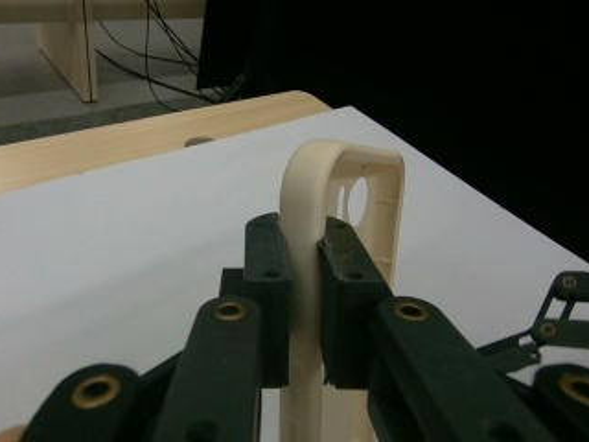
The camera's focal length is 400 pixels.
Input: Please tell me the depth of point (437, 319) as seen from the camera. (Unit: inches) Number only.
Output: 2.8
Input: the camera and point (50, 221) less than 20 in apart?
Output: yes
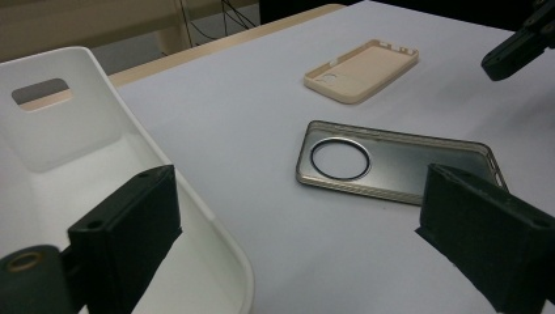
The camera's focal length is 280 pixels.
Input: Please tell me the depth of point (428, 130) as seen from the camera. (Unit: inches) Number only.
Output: 11.4
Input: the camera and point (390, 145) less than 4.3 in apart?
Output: no
